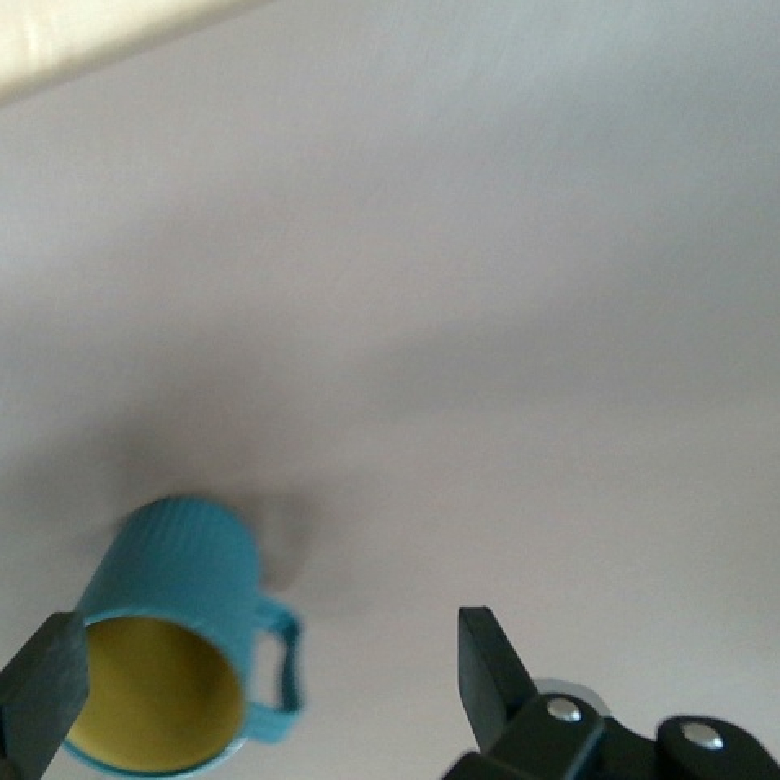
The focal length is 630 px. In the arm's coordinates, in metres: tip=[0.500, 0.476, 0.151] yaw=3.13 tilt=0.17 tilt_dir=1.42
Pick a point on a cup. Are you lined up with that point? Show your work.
Cup: pixel (175, 609)
Spot straight below the gripper: (298, 420)
Gap right in the image: about -0.038 m
Gap up in the image: about -0.029 m
Image right, in the arm's axes = (cos(yaw), sin(yaw)) = (cos(3.13), sin(3.13)) = (-1.000, 0.012)
Image up, in the arm's axes = (-sin(yaw), cos(yaw)) = (-0.012, -1.000)
Move = gap right * image right + gap up * image up = -0.038 * (-1.000, 0.012) + (-0.029) * (-0.012, -1.000) = (0.038, 0.029) m
Target = tip + move = (0.500, 0.476) + (0.038, 0.029) = (0.538, 0.505) m
Length of the move = sqrt(0.038^2 + 0.029^2) = 0.048 m
Lined up (within 0.02 m)? 0.048 >= 0.02, so no
